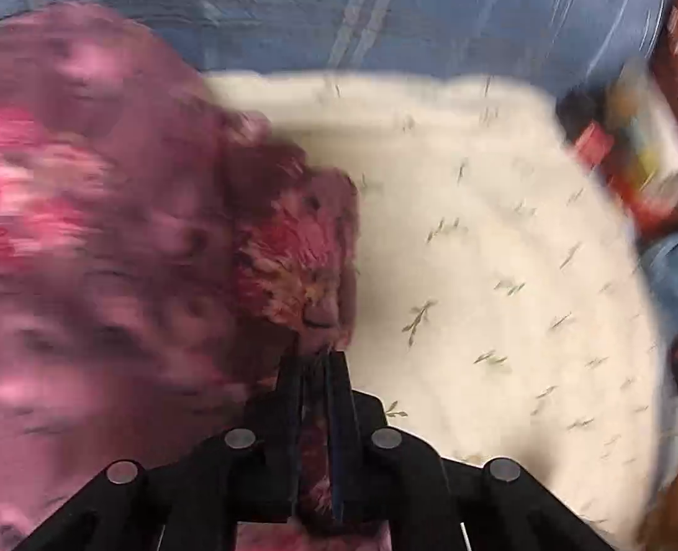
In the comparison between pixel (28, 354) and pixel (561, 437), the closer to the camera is pixel (28, 354).
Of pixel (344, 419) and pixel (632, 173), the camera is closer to pixel (344, 419).
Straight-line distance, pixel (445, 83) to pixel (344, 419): 9.3 inches.
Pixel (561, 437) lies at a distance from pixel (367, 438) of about 8.5 inches.
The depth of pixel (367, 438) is 3.0 inches.
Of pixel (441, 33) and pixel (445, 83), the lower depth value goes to pixel (441, 33).
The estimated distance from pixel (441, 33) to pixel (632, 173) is 9.8 inches.
